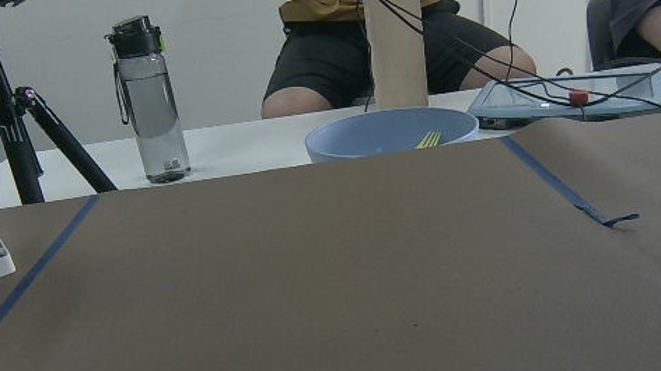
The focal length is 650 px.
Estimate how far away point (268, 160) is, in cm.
101.8
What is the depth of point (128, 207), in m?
0.587
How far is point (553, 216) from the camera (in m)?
0.462
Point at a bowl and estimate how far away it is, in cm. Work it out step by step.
Position in the image: (376, 132)
Opposite edges: (305, 143), (475, 117)
Span in the image = sqrt((475 - 305)^2 + (143 - 117)^2) = 172 px
Actual span ≈ 19.7 cm
Depth = focal length * actual span / span in the image = 650 * 19.7 / 172 = 74.4 cm
